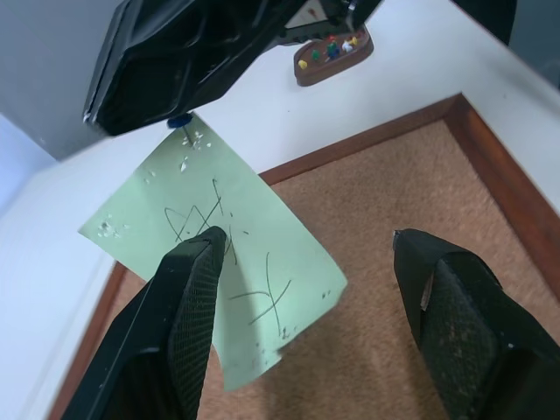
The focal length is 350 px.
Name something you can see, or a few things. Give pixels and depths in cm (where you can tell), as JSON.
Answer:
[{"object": "blue pushpin", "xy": [179, 121]}, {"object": "green note", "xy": [235, 262], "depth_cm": 12.1}]

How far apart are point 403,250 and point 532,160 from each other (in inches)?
5.28

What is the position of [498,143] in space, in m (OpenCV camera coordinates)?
(0.117, -0.037, 0.182)

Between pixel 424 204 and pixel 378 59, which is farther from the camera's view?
pixel 378 59

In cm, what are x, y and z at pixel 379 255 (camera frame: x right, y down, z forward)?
(5.1, 2.2, 17.5)

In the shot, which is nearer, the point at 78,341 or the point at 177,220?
the point at 177,220

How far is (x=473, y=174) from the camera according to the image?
18.1 cm

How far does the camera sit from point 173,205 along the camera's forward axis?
0.385 ft

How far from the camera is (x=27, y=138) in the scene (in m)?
0.768

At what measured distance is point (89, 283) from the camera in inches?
12.43

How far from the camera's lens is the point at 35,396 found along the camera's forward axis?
0.249 metres

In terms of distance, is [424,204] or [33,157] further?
[33,157]

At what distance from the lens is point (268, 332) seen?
14.0 centimetres

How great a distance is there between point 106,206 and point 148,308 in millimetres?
68

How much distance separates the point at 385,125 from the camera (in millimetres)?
240

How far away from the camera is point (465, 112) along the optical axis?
21.0cm

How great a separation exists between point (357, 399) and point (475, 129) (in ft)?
0.525

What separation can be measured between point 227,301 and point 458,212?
0.121 m
